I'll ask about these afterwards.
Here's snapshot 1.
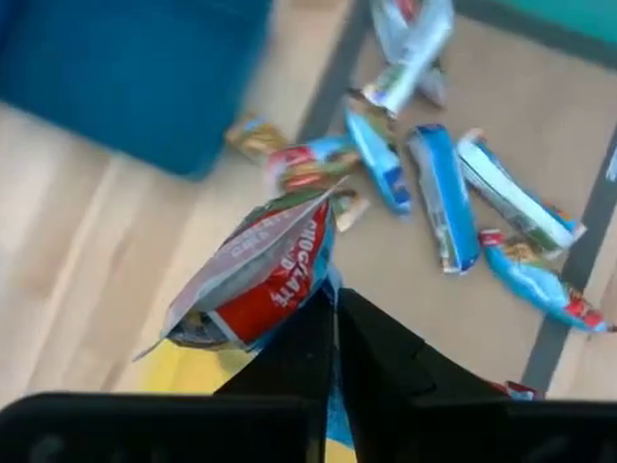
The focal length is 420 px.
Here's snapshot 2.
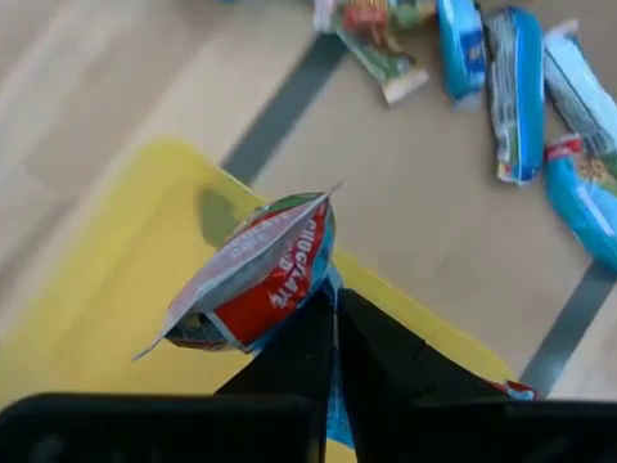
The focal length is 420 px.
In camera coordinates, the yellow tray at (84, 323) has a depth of 27.5 cm.
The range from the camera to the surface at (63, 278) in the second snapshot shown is 27.5 cm.
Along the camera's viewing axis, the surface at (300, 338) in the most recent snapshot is 7.5 cm out.
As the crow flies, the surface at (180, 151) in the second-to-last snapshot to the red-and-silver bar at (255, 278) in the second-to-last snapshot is 33.2 cm.
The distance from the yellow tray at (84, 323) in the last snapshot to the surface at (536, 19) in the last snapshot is 39.4 cm.
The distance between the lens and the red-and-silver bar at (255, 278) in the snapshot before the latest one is 8.6 cm.
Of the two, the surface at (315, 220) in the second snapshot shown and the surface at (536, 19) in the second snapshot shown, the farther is the surface at (536, 19) in the second snapshot shown.
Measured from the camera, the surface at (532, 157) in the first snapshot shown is 40.0 cm away.
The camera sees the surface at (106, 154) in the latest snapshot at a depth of 28.4 cm.
